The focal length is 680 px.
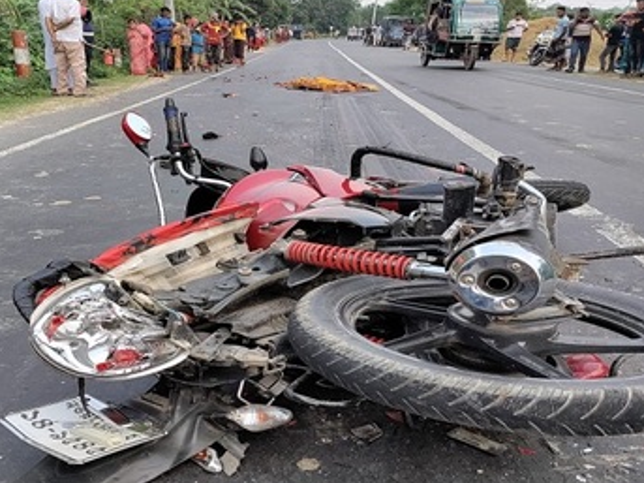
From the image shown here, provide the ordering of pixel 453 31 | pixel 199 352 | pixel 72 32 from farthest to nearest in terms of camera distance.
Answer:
pixel 453 31 → pixel 72 32 → pixel 199 352

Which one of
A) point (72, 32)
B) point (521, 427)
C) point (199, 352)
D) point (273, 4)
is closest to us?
point (521, 427)

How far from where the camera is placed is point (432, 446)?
6.32 feet

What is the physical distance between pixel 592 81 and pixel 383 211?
16.3 metres

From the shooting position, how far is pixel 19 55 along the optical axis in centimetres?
1279

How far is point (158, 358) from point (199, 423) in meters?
0.26

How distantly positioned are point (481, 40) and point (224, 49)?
956 centimetres

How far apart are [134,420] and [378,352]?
67 cm

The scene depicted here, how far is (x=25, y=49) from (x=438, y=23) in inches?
573

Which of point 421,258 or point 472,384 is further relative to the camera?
point 421,258

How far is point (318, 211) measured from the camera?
7.38 feet

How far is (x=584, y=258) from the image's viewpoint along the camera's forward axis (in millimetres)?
2326

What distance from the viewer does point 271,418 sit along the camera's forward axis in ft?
5.80

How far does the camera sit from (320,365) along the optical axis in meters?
1.62

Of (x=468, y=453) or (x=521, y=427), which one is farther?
(x=468, y=453)

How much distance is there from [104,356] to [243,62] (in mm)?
25825

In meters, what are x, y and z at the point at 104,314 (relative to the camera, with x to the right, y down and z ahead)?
(-0.56, 0.19, 1.72)

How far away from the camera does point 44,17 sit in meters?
11.8

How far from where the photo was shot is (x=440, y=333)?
183 cm

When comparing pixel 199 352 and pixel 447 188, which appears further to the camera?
pixel 447 188

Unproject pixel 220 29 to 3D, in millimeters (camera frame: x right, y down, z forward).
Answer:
(-3740, -7785, 24829)

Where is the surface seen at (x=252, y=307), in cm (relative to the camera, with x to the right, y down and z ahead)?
(-21, 19, 200)

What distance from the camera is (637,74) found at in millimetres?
19338
